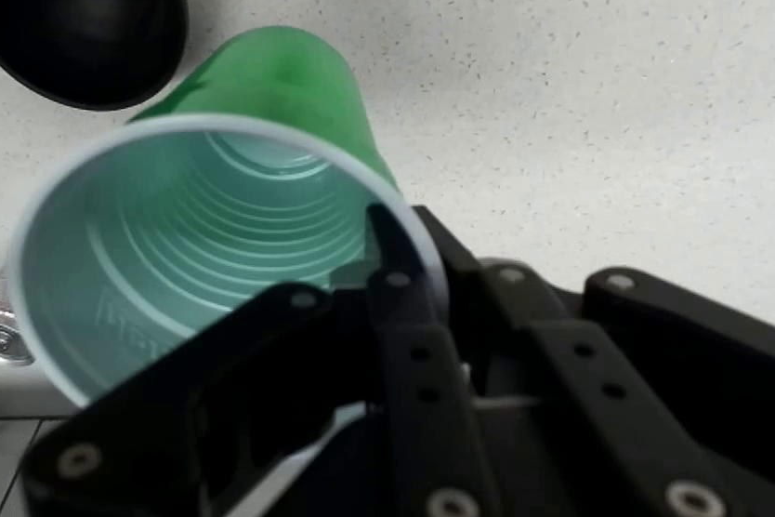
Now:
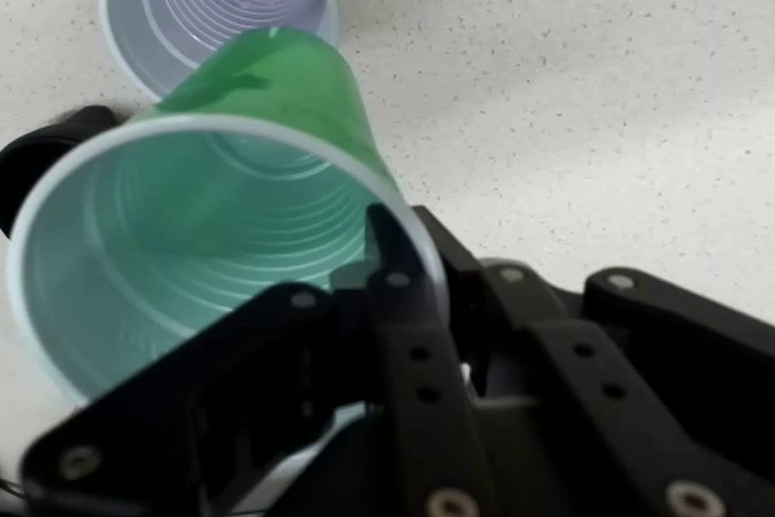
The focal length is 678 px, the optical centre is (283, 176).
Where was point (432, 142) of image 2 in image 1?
[492, 7]
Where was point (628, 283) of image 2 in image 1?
on the gripper
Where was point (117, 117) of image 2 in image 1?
out of view
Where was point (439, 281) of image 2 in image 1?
on the gripper
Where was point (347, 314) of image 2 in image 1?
on the gripper
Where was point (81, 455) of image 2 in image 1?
on the gripper
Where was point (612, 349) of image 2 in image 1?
on the gripper
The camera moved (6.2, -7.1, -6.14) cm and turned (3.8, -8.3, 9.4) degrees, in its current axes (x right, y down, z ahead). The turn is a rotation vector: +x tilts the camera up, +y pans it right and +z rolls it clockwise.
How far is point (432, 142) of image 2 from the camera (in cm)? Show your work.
Match in image 1: (492, 7)
Lens distortion: small
With the camera's turn undone = (492, 7) rotated by (-3.8, 8.3, -9.4) degrees = (572, 5)
Shift in x = 572 - 432 = 140 px
Pixels from centre = 572 - 283 = 289 px
Depth = (focal length · move right - pixels from centre · move ahead) / shift = (678 · 6.2 - 289 · (-6.14)) / 140 = (4203.6 - (-1774.46)) / 140 = 5978.06 / 140 = 42.7 cm
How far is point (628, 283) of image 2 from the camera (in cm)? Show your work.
Match in image 1: it moves with the camera, so can't triangulate
Estimated depth ≈ 12.4 cm
